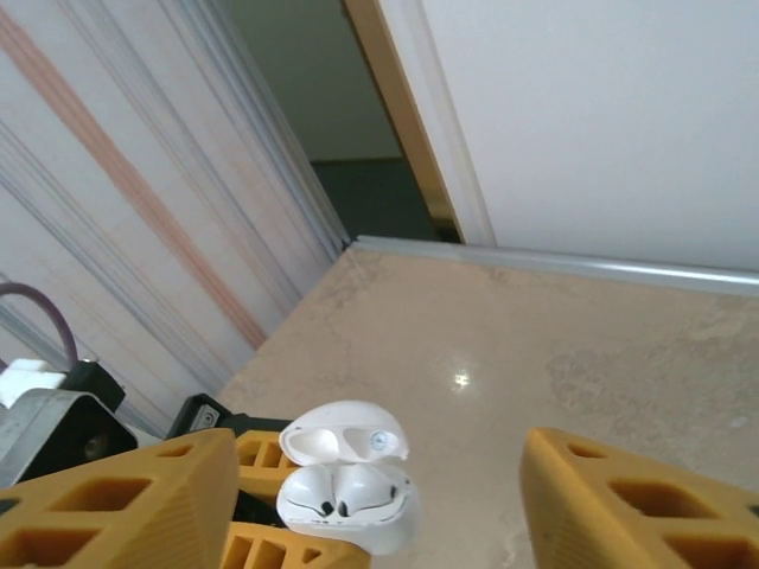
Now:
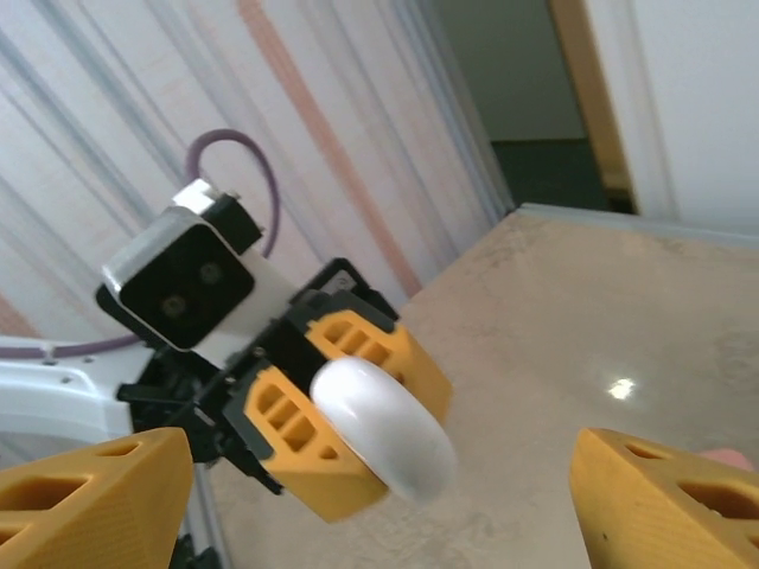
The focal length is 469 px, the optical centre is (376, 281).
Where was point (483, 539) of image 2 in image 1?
out of view
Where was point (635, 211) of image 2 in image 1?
[460, 240]
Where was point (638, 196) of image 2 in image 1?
[461, 226]
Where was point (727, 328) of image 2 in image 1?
[554, 352]
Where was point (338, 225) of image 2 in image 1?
[161, 283]
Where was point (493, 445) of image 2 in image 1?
hidden
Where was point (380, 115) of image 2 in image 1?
[197, 157]
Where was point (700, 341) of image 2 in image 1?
[535, 368]
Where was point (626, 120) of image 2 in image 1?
[444, 158]
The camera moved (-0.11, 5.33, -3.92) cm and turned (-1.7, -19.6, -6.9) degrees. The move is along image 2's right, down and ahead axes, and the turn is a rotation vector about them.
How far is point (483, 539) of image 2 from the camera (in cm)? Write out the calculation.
In image 1: out of view, so can't triangulate
Depth ≈ 44.1 cm
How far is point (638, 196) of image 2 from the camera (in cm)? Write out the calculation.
In image 1: (461, 226)
Lens distortion: small
Without the rotation = (461, 226) rotated by (1.7, 19.6, 6.9) degrees = (654, 226)
Disparity in y = 226 − 196 = 30 px
Pixels from centre = 226 − 281 = -55 px
Depth = (focal length × move down − pixels from centre × move ahead) ÷ disparity = (469 × 5.33 − (-55) × (-3.92)) ÷ 30 = (2499.77 − 215.6) ÷ 30 = 2284.17 ÷ 30 = 76.1 cm
